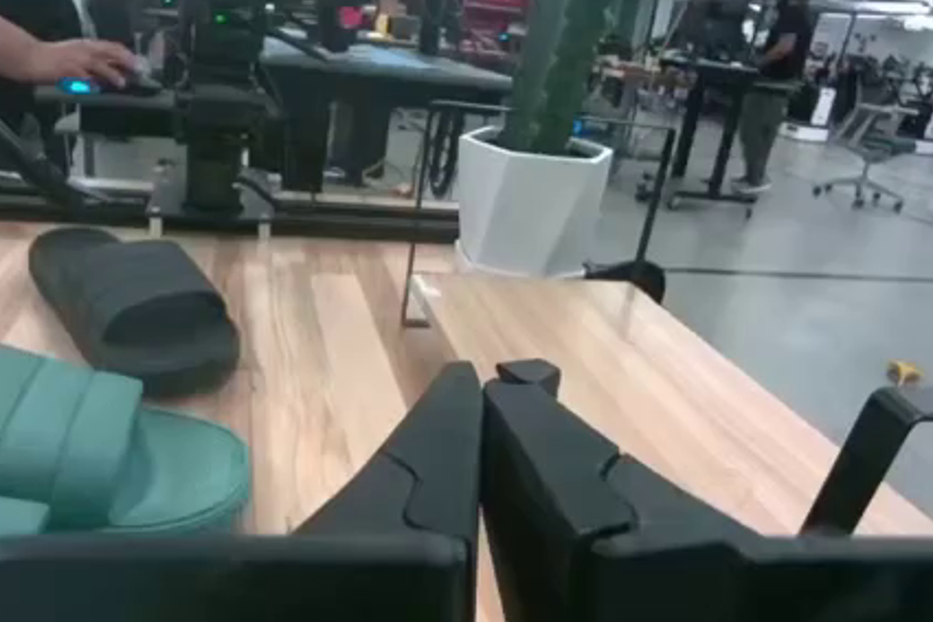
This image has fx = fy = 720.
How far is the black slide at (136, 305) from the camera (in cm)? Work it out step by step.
Actual size ≈ 8.9 cm
Endpoints: (77, 346), (195, 265)
Apparent size = √((195 − 77)² + (346 − 265)²) = 143 px
Distance = focal length × actual size / apparent size = 720 × 8.9 / 143 = 44.8 cm
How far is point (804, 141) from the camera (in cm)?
480.9
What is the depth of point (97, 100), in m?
1.047
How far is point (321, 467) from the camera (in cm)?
39.9
